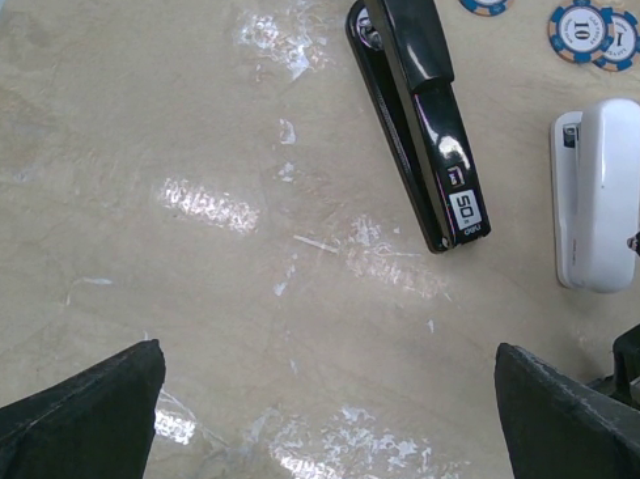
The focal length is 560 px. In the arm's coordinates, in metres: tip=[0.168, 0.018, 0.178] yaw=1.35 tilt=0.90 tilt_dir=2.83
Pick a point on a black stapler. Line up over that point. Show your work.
Black stapler: at (394, 29)
Spot straight below the gripper: (304, 321)
Offset right in the picture ≈ 0.039 m
Offset up in the picture ≈ 0.143 m
Picture right, in the arm's axes = (cos(yaw), sin(yaw)) = (cos(1.35), sin(1.35)) = (0.219, 0.976)
Picture up, in the arm's axes = (-sin(yaw), cos(yaw)) = (-0.976, 0.219)
Move = offset right × picture right + offset up × picture up = 0.039 × (0.219, 0.976) + 0.143 × (-0.976, 0.219) = (-0.131, 0.069) m
Goal = tip + move = (0.168, 0.018) + (-0.131, 0.069) = (0.037, 0.087) m
Length of the move = √((-0.131)² + 0.069²) = 0.148 m
Lined up before the move (within 0.02 m)? 0.148 ≥ 0.02, so no
